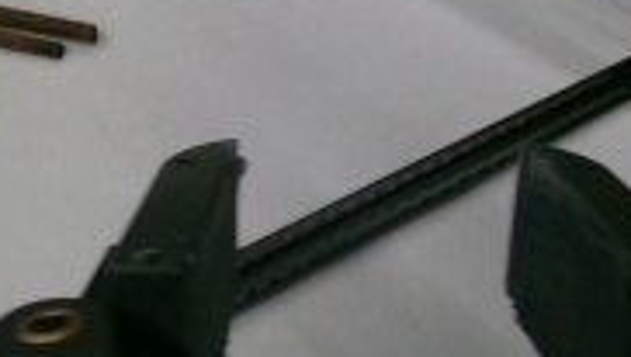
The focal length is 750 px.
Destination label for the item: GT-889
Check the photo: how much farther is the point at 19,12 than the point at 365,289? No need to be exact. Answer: approximately 4 centimetres
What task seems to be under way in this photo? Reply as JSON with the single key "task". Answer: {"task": "possibly picking up a long, thin black item with the gripper"}
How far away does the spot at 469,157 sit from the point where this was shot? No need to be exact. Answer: approximately 17 centimetres
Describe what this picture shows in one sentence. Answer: Two dark gripper fingers are open around a long, thin, ridged black item lying diagonally on a pale surface, with the ends of two brown sticks at the top left.
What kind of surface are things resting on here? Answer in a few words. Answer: A plain, whitish surface
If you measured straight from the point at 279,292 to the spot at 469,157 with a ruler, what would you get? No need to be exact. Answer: approximately 5 centimetres
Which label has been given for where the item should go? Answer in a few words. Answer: GT-889
